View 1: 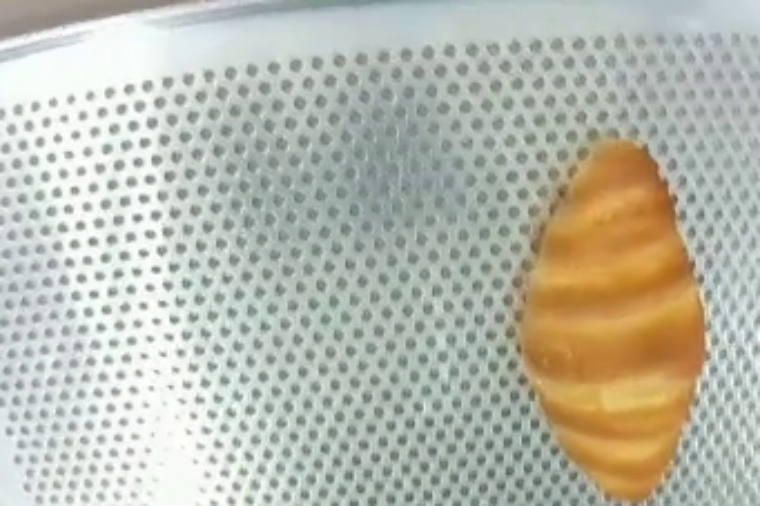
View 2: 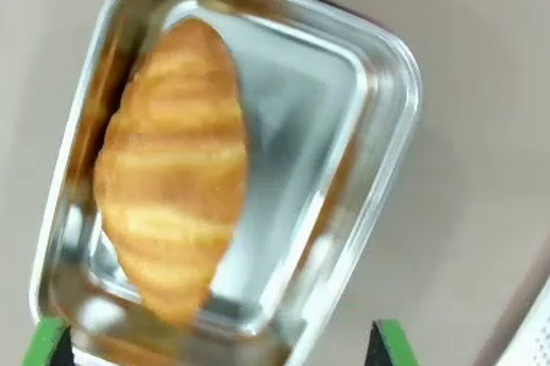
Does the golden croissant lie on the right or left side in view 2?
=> left
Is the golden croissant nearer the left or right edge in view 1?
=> right
